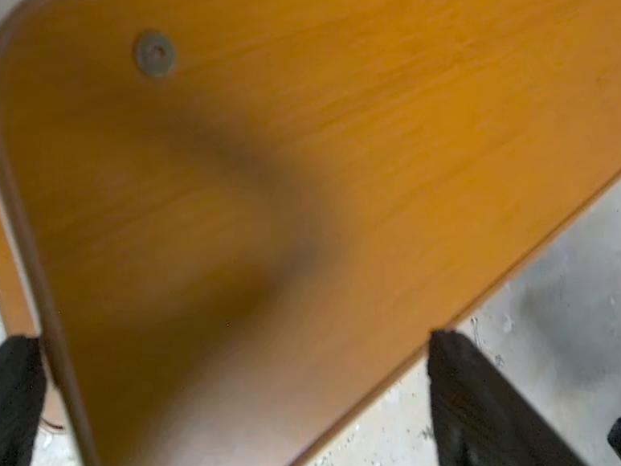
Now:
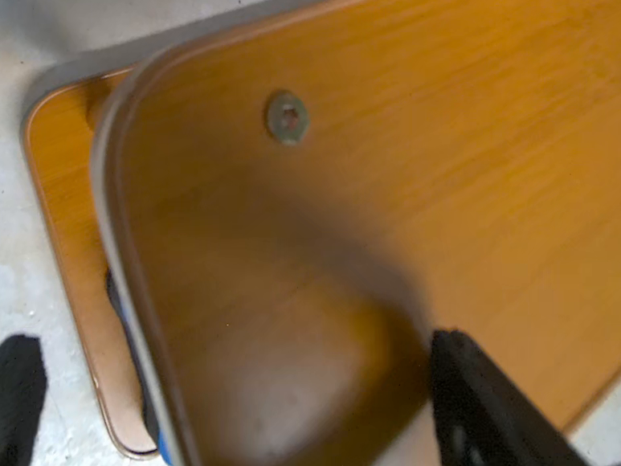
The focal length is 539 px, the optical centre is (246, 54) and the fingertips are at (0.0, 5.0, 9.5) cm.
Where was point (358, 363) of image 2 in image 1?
[225, 268]
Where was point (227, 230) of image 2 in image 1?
[94, 149]
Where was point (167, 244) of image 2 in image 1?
[39, 154]
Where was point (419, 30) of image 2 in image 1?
out of view
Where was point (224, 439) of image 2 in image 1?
[94, 326]
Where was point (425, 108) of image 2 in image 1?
[285, 56]
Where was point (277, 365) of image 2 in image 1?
[147, 265]
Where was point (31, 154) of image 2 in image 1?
out of view
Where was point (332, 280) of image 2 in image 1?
[196, 198]
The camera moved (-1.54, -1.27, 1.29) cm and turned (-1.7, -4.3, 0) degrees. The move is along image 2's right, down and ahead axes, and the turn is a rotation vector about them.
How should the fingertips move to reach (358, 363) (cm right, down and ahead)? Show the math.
Match in image 1: (225, 268)
Lens distortion: small
Corrected for the turn = (225, 268) rotated by (1.7, 4.3, 0) degrees = (265, 250)
Disparity in y = 250 - 363 = -113 px
Pixels from centre = 250 - 54 = 196 px
Depth = (focal length * move down - pixels from centre * move ahead) / disparity = (539 * (-1.27) - 196 * 1.29) / (-113) = (-684.53 - 252.84) / (-113) = -937.37 / (-113) = 8.3 cm
Right of the camera: about 1.7 cm
Down from the camera: about 4.5 cm
Offset = (right, down, depth) - fingertips = (1.7, 4.5, 8.3) - (0.0, 5.0, 9.5) = (1.7, -0.5, -1.2) cm
If I closed now, would that point be between the fingertips? maybe
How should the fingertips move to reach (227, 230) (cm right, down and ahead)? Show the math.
Match in image 1: (94, 149)
Lens distortion: small
Corrected for the turn = (94, 149) rotated by (1.7, 4.3, 0) degrees = (137, 131)
Disparity in y = 131 - 230 = -99 px
Pixels from centre = 131 - 54 = 77 px
Depth = (focal length * move down - pixels from centre * move ahead) / disparity = (539 * (-1.27) - 77 * 1.29) / (-99) = (-684.53 - 99.33) / (-99) = -783.86 / (-99) = 7.9 cm
Right of the camera: about -0.3 cm
Down from the camera: about 2.4 cm
Offset = (right, down, depth) - fingertips = (-0.3, 2.4, 7.9) - (0.0, 5.0, 9.5) = (-0.3, -2.6, -1.6) cm
If I closed now, would that point be between the fingertips? no
